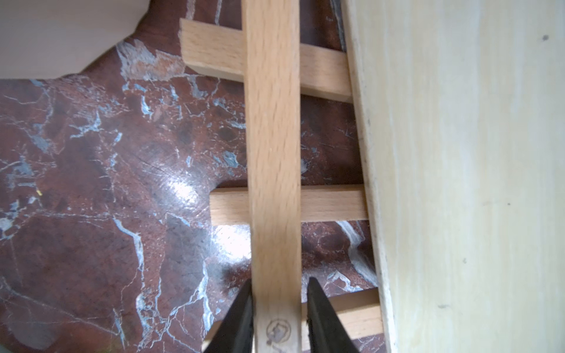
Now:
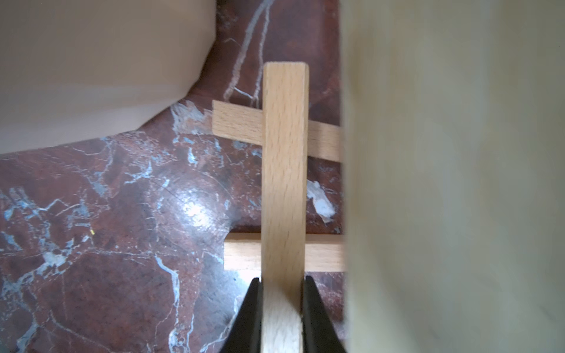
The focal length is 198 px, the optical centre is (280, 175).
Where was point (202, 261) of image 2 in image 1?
[165, 222]
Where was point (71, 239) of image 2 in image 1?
[16, 201]
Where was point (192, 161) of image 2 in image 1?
[147, 111]
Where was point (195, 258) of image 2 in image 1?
[158, 219]
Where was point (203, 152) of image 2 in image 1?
[158, 102]
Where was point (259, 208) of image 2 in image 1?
[224, 166]
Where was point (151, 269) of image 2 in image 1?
[110, 231]
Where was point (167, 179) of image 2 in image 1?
[119, 133]
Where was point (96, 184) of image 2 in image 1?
[37, 138]
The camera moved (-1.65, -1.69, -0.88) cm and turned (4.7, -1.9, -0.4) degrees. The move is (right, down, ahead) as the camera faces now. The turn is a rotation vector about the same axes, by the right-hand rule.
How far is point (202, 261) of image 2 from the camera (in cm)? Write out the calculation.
Same point in image 1: (165, 222)
Lens distortion: small, but non-square pixels can throw off triangulation
Depth ≈ 13.9 cm
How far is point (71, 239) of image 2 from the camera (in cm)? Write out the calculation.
Same point in image 1: (16, 201)
Lens distortion: small
Without the rotation = (16, 201) rotated by (-4.7, 1.9, 0.4) degrees = (30, 214)
Shift in x = 30 − 71 = -41 px
Pixels from centre = 30 − 280 = -250 px
Depth = (focal length × move right − pixels from centre × move ahead) / shift = (198 × (-1.65) − (-250) × (-0.88)) / (-41) = (-326.7 − 220) / (-41) = -546.7 / (-41) = 13.3 cm
